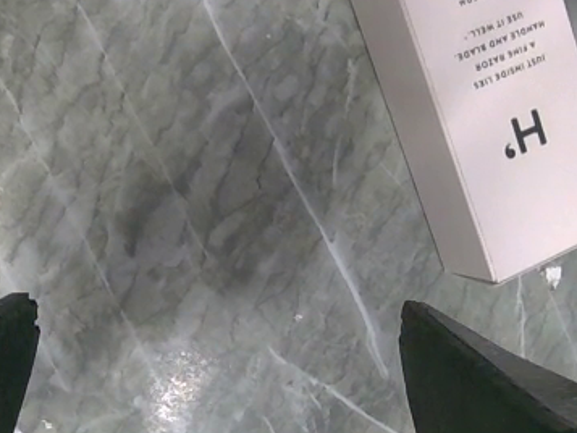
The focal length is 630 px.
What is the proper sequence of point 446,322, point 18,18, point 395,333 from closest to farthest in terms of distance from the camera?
point 446,322 < point 18,18 < point 395,333

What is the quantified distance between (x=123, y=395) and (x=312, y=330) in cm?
7.2

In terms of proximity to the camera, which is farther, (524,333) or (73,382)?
(524,333)

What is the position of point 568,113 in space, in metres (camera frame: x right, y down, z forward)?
(0.094, -0.034, 0.221)

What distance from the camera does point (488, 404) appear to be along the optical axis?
0.097 m

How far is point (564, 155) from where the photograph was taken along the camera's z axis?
0.727 feet

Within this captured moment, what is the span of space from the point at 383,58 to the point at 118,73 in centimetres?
9.2

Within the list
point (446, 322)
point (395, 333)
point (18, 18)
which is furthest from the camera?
point (395, 333)

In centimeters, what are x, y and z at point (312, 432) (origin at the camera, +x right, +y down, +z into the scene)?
(0.9, 8.2, 23.8)

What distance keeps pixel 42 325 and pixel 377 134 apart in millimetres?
138

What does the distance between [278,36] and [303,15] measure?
0.039 feet

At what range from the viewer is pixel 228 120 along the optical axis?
0.732 ft

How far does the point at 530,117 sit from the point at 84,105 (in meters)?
0.149

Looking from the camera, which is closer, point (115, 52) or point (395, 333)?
point (115, 52)

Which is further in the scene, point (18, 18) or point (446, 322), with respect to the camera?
point (18, 18)

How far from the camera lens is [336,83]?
23.4 centimetres

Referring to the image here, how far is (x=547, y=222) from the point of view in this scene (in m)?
0.222

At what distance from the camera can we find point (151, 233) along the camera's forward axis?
0.713ft

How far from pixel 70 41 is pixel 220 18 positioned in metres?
0.052

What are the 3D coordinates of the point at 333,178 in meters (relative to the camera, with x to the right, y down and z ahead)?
(0.016, -0.014, 0.235)

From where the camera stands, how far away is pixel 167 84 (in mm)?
216

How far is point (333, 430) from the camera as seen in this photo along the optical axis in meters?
0.241

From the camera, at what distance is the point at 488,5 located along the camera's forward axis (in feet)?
0.691
